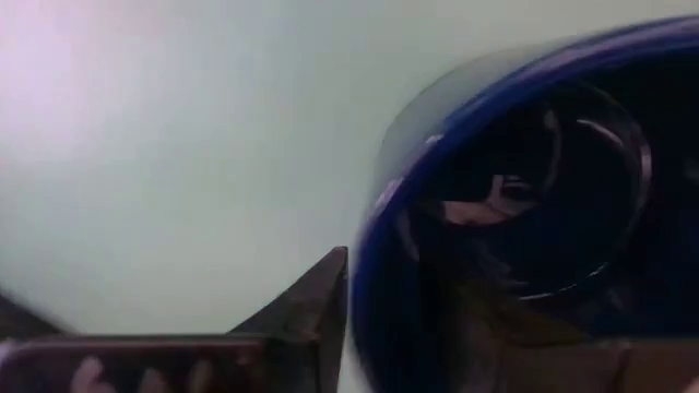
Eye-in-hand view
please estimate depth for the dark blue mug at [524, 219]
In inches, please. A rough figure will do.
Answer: 6 in
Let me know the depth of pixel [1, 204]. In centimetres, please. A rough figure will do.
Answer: 18 cm
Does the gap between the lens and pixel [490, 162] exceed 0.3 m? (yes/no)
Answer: no
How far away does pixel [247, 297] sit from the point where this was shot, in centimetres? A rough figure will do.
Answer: 19 cm
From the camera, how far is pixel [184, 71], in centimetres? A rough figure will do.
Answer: 15 cm
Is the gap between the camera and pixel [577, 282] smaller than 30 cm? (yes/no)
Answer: yes
